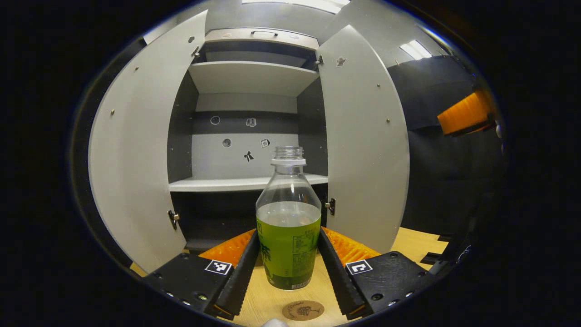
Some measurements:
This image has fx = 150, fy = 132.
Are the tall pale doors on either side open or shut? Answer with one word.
Open
Order the spot at (308, 246) and the cabinet at (247, 184) by distance to the camera: which is closest?
the spot at (308, 246)
Estimate depth: the bottle at (288, 227). No need to be exact.
4 in
Which object lies further away from the lens, the spot at (304, 127) or the spot at (391, 209)?
the spot at (304, 127)
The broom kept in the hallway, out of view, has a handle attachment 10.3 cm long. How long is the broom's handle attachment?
The broom's handle attachment is 10.3 cm long.
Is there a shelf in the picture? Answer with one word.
Yes
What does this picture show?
A fisheye view of a clear plastic bottle with a green lower part between two gripper fingers, in front of a cabinet with shelves.
